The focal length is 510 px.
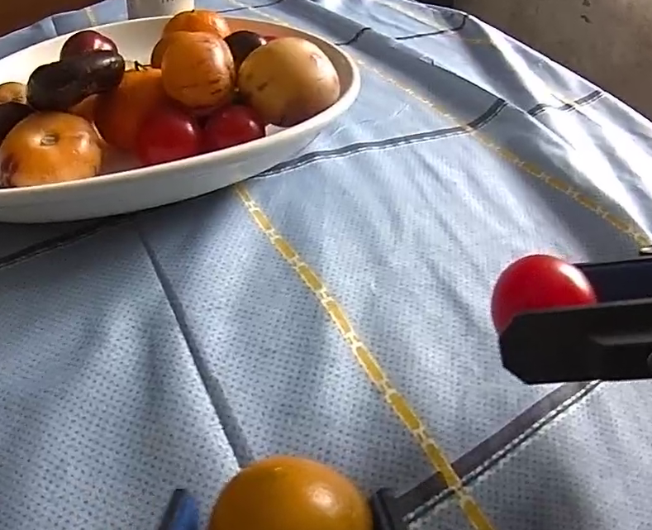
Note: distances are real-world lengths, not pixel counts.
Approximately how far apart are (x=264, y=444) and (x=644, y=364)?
10.3cm

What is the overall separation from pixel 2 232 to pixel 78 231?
4.1 centimetres

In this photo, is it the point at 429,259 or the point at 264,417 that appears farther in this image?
the point at 429,259

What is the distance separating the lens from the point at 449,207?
0.237 metres

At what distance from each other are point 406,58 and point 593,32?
125.3 centimetres

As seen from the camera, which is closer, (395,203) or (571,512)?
(571,512)

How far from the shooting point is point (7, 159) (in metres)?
0.173

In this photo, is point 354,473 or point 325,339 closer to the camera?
point 354,473

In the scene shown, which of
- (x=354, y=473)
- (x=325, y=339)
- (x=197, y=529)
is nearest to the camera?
(x=197, y=529)

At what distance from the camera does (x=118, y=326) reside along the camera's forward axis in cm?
16.2

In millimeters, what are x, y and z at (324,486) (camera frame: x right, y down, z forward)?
(0, 45, 98)

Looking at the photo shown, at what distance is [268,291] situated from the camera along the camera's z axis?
7.14 inches

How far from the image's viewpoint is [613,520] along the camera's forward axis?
0.125 metres

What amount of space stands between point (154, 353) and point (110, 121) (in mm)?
123

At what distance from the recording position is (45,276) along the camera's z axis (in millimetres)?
178

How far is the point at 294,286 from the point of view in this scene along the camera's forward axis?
0.606 feet

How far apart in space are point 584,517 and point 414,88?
0.978 ft

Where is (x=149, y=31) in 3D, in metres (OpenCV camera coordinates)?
(-0.127, -0.186, 0.347)

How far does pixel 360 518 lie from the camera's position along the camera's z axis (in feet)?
0.320

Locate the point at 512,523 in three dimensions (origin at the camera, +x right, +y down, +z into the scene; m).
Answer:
(0.055, 0.070, 0.124)

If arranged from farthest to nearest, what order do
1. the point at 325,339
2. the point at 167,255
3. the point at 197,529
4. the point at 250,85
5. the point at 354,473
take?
1. the point at 250,85
2. the point at 167,255
3. the point at 325,339
4. the point at 354,473
5. the point at 197,529

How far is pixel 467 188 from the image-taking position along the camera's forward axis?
9.99 inches

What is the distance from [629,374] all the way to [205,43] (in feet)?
0.668
